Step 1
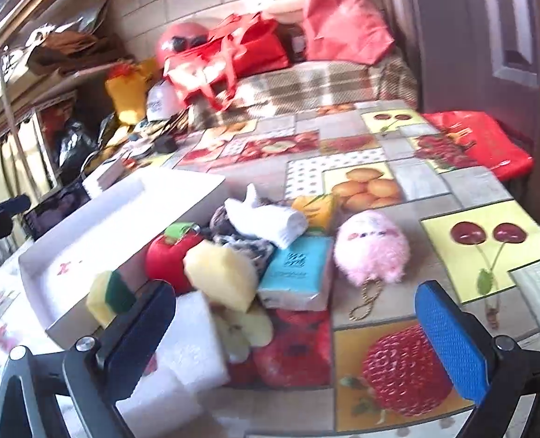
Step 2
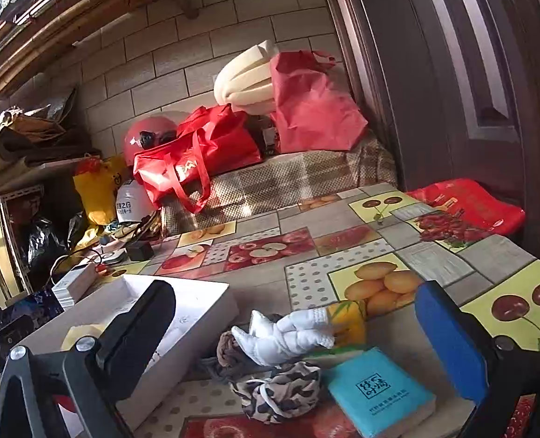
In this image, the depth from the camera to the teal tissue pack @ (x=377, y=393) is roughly 15.2 cm.
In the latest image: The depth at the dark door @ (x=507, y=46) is 35.7 cm.
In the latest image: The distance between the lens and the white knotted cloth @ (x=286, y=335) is 20.6 cm.
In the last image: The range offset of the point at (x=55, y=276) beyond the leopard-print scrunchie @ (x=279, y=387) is 88.2 cm.
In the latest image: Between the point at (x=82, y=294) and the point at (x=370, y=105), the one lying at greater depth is the point at (x=370, y=105).
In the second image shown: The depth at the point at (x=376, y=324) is 25.9 cm.
